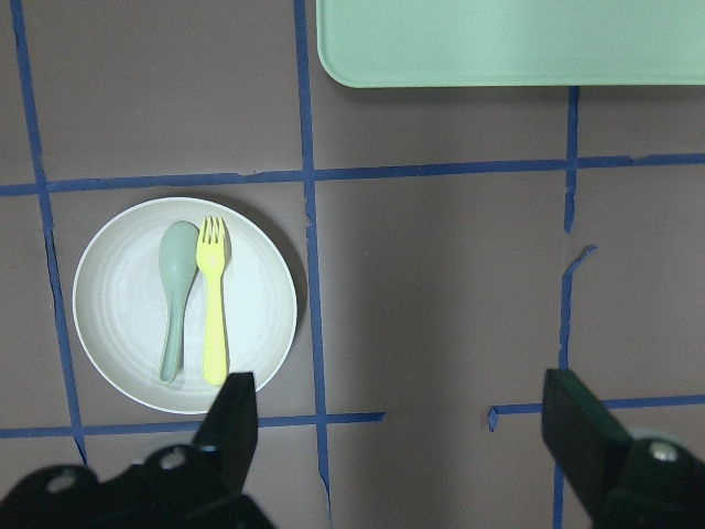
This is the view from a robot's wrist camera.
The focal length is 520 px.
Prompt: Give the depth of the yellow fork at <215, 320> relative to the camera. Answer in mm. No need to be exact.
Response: 481

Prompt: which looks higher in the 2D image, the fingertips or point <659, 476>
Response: the fingertips

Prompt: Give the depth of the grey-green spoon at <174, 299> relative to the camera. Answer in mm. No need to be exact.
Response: 478

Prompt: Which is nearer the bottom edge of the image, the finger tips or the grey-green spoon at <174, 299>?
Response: the finger tips

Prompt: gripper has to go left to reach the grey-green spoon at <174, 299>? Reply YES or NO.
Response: YES

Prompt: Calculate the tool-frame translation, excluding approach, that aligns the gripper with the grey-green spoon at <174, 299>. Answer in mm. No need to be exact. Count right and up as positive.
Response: (-192, -60)

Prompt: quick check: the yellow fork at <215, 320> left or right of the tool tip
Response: left

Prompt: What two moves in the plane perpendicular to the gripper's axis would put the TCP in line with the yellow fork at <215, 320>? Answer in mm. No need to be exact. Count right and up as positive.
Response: (-155, -81)

